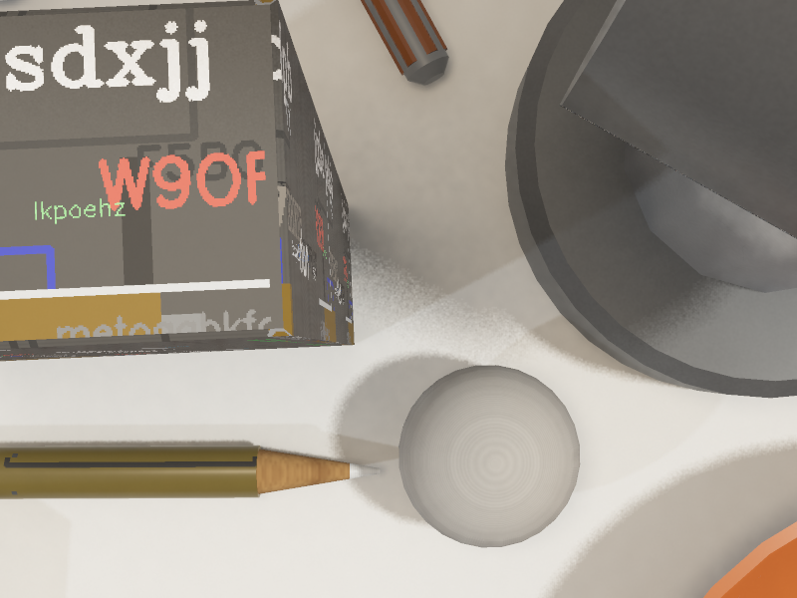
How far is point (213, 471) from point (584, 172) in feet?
0.374

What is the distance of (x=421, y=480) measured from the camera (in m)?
0.269

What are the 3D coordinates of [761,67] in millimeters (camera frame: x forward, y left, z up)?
(133, -40, 26)

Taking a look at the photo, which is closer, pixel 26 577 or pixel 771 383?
pixel 771 383

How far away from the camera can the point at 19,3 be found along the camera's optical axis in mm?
309

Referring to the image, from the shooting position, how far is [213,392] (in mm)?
305

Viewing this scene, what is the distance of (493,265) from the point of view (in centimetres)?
30.6

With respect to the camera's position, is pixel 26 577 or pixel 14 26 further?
pixel 26 577

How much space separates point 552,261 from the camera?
0.274 m

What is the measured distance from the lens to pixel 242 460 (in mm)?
292

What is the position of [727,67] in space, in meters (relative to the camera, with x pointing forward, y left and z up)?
(0.134, -0.037, 0.026)

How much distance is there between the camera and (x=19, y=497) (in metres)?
0.295

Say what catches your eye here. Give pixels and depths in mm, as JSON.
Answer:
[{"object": "ball", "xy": [489, 455], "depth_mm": 262}]

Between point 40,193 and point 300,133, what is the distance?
3.7 cm

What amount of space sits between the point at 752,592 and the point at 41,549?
0.175 m

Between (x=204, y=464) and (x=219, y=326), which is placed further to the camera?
(x=204, y=464)

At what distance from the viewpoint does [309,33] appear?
0.309m

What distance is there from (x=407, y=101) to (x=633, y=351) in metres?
0.088
